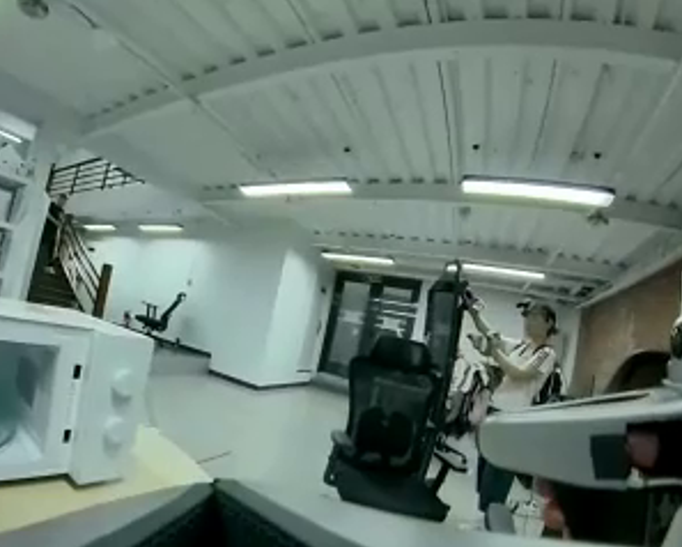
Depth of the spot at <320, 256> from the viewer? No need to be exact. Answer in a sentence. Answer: From the look of it, the spot at <320, 256> is 19 feet from the camera.
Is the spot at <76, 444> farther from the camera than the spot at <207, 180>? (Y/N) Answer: N.
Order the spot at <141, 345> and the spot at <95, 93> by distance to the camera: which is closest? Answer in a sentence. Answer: Of the two, the spot at <141, 345> and the spot at <95, 93>, the one nearest the camera is the spot at <141, 345>.
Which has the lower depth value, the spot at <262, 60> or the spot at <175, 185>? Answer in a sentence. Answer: Out of the spot at <262, 60> and the spot at <175, 185>, closest to the camera is the spot at <262, 60>.
